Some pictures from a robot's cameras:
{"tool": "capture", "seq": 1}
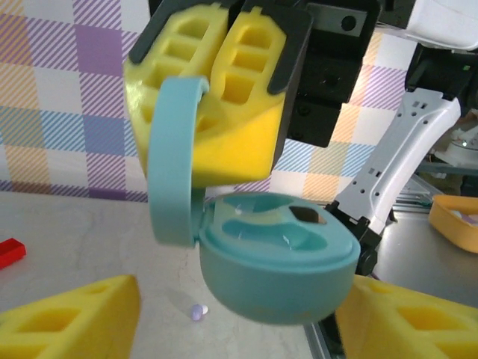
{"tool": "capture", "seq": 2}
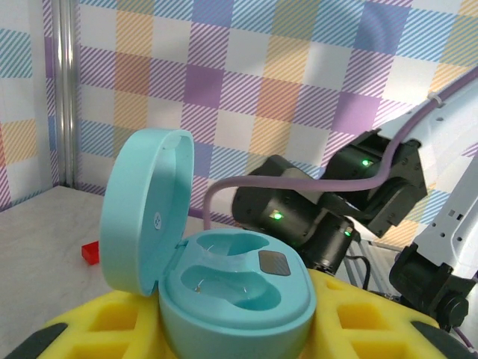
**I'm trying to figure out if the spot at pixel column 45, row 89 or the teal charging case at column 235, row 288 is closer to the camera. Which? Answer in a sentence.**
In this photo, of the spot at pixel column 45, row 89 and the teal charging case at column 235, row 288, the one closer to the camera is the teal charging case at column 235, row 288.

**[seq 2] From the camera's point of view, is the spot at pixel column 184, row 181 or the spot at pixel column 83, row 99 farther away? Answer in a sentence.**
Of the spot at pixel column 83, row 99 and the spot at pixel column 184, row 181, the one farther from the camera is the spot at pixel column 83, row 99.

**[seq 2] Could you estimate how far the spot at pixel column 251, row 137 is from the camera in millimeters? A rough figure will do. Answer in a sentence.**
The spot at pixel column 251, row 137 sits 704 millimetres from the camera.

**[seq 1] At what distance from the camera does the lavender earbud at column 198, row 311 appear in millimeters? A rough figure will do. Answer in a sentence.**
Seen from the camera, the lavender earbud at column 198, row 311 lies at a depth of 398 millimetres.

